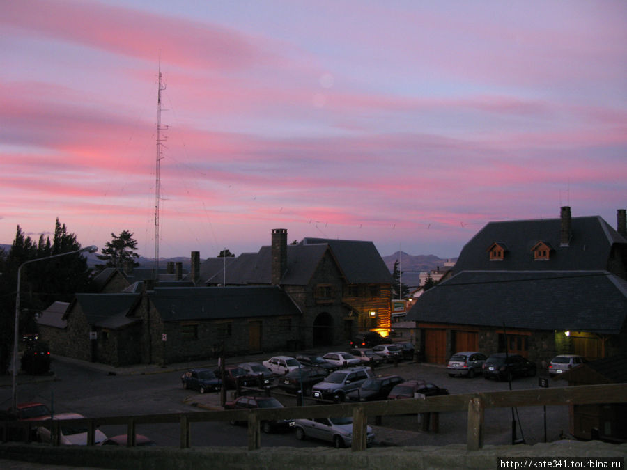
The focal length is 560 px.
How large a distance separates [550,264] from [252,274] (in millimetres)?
30978

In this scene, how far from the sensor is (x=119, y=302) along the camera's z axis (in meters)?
48.5

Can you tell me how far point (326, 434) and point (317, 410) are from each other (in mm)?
14063

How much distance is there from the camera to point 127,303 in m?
48.2

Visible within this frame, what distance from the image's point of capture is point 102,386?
37094 millimetres

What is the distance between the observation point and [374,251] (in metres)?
67.6

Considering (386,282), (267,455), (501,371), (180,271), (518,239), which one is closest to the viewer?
(267,455)

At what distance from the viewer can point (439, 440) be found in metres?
21.5

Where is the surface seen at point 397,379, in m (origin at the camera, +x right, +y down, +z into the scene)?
(4.71, 8.14, 31.34)

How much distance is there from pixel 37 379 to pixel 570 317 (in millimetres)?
36915

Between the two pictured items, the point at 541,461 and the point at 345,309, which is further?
the point at 345,309

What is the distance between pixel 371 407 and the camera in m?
7.34

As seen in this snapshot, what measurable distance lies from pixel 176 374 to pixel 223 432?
723 inches

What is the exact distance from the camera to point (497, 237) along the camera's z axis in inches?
2023

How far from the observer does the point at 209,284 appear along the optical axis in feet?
227

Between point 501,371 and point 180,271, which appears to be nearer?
point 501,371

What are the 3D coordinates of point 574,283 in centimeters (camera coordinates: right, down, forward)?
(1845, 345, 3947)

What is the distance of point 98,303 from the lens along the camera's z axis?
1921 inches

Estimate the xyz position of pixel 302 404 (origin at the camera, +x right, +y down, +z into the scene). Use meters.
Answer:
(-0.57, 8.40, 27.69)

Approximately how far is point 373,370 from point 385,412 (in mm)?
35197

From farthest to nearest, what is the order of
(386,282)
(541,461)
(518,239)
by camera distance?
1. (386,282)
2. (518,239)
3. (541,461)

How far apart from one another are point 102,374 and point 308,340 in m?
19.6

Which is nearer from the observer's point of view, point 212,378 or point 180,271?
point 212,378
